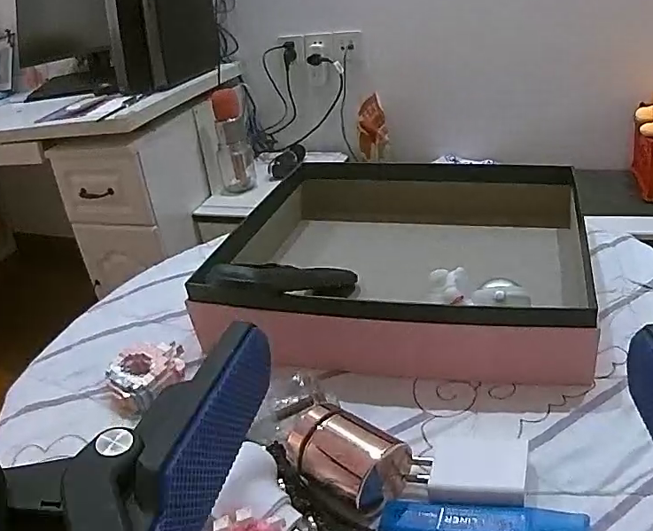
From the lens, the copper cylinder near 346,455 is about 26cm away.
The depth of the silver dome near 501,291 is 34cm.
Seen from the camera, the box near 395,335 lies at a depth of 34cm.
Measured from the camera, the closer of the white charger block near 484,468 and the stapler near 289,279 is the white charger block.
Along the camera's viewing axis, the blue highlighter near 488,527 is 23cm out.
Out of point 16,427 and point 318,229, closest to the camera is point 16,427.
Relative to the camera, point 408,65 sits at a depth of 134cm.
